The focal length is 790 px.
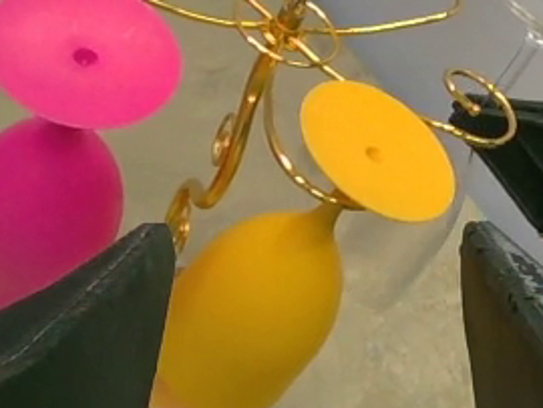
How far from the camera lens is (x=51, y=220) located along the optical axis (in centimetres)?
36.4

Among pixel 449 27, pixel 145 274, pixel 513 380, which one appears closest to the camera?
pixel 513 380

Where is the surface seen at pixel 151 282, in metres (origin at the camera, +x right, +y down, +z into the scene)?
(-0.020, 0.013, 0.136)

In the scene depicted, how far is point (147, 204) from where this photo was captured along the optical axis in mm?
701

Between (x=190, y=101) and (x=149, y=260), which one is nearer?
(x=149, y=260)

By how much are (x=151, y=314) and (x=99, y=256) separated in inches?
0.57

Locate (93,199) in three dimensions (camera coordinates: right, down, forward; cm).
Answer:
(-8.1, -0.3, 37.3)

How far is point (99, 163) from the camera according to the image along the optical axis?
1.225ft

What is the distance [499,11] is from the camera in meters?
0.839

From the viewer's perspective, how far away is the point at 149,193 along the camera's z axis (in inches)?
27.91

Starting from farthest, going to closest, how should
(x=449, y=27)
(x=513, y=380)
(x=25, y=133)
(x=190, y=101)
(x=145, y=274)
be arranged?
(x=449, y=27) → (x=190, y=101) → (x=25, y=133) → (x=145, y=274) → (x=513, y=380)

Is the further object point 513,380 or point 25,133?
point 25,133

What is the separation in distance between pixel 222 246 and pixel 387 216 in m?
0.105

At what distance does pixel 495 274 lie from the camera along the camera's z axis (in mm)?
115

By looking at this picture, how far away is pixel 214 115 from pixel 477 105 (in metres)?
0.415

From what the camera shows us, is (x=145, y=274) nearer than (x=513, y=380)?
No

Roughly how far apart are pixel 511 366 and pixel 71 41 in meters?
0.251

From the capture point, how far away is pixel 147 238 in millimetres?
139

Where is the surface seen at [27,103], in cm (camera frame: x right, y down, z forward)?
(-8.7, -3.7, 28.9)

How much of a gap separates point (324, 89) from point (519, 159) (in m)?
0.151

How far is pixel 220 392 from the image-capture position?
15.54 inches

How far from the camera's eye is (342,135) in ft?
1.050

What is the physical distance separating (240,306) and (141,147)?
39.5cm
